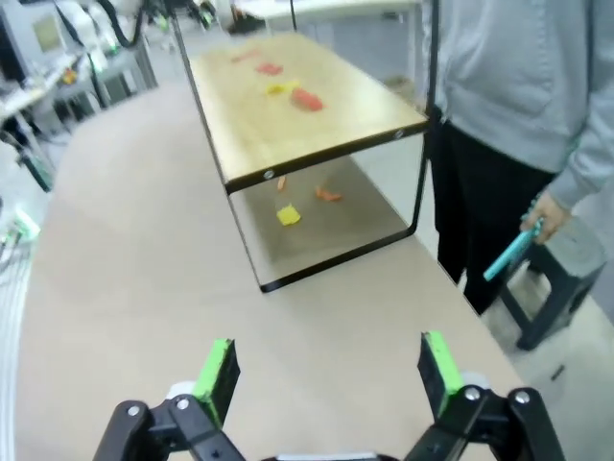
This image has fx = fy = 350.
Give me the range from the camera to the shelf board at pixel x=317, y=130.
~0.299 metres

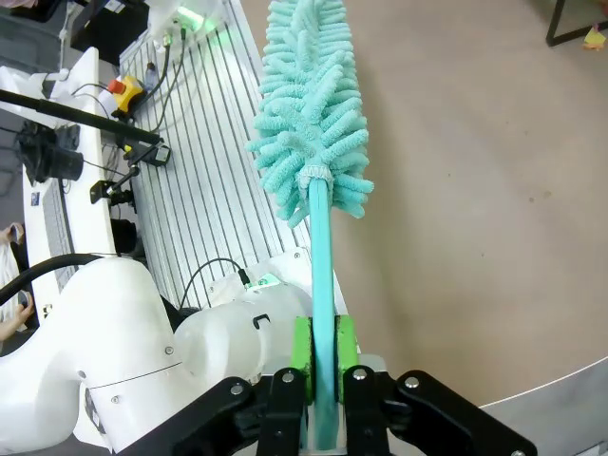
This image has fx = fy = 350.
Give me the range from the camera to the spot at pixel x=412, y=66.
~0.390 metres

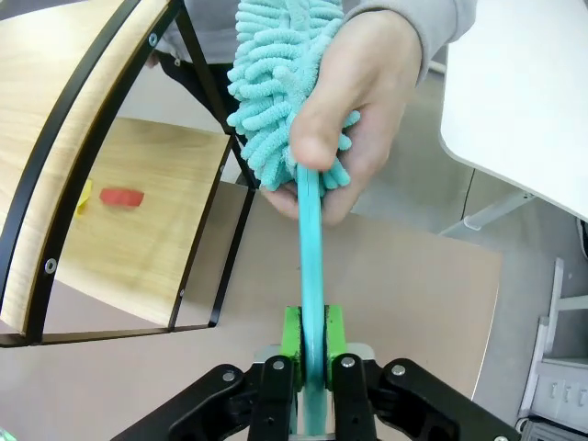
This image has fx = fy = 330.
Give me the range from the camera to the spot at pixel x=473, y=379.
~0.370 metres

